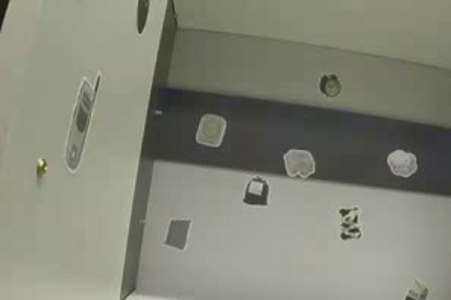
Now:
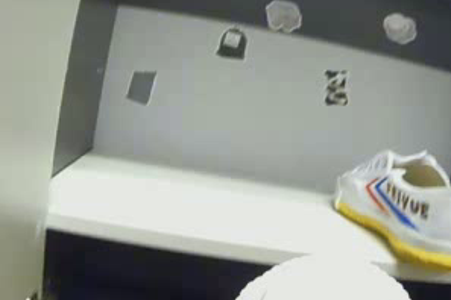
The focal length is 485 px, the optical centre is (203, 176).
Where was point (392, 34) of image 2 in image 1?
[396, 169]
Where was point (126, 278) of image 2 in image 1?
out of view
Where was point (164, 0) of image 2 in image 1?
[195, 155]
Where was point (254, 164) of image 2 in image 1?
[281, 294]
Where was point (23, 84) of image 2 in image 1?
[105, 242]
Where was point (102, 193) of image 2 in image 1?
out of view
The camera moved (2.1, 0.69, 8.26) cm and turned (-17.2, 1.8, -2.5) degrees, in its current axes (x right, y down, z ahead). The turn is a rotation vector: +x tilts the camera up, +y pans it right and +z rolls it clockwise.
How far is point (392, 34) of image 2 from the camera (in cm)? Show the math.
Same point in image 1: (396, 169)
Lens distortion: too large to triangulate
Estimated depth ≈ 62.9 cm
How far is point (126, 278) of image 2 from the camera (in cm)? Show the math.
Same point in image 1: out of view, so can't triangulate
Estimated depth ≈ 66.1 cm
